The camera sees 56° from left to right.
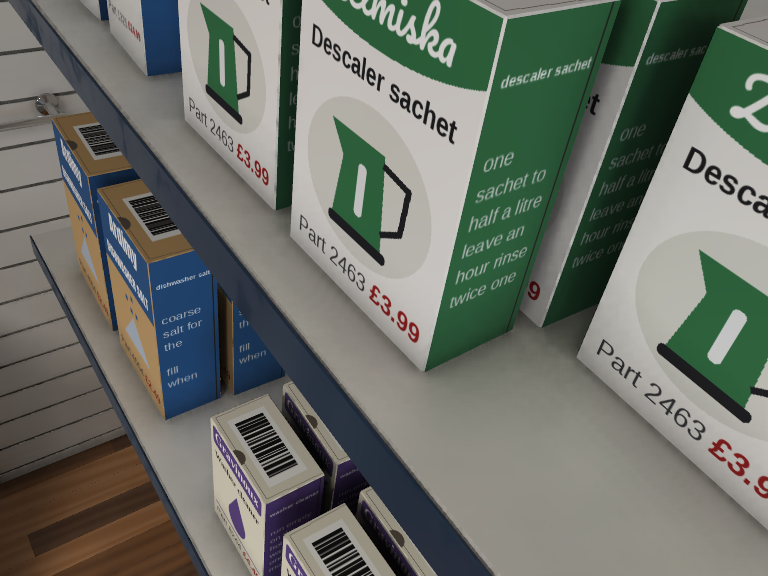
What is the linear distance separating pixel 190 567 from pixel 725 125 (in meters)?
2.00

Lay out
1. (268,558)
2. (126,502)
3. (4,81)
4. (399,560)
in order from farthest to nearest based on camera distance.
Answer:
(126,502) > (4,81) > (268,558) > (399,560)

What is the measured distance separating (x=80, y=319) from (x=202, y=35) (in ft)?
1.76

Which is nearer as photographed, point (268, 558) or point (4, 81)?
point (268, 558)

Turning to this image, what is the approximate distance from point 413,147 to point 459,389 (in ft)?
0.31

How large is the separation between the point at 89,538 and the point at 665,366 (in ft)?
6.70

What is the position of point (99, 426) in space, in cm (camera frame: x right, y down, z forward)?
(-84.9, 41.3, 215.5)

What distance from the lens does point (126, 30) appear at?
45.1 centimetres

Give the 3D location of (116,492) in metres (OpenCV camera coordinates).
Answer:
(-0.773, 0.591, 2.087)

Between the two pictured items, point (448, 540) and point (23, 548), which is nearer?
point (448, 540)

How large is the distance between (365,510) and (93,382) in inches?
67.31

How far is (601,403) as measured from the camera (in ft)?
0.93

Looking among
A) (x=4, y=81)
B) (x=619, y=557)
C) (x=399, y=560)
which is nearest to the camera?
(x=619, y=557)

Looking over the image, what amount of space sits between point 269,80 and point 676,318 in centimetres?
19.3

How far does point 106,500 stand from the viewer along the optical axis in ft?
6.77

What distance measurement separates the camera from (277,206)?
0.35 m

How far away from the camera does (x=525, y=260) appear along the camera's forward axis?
279 millimetres

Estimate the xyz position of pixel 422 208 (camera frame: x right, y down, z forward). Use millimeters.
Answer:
(13, -27, 249)

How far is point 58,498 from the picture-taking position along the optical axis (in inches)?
80.70

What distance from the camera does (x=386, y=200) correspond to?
265 millimetres

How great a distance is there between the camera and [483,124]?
0.701 ft

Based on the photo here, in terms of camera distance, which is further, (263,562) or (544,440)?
(263,562)

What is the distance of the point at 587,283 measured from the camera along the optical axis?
1.018 feet
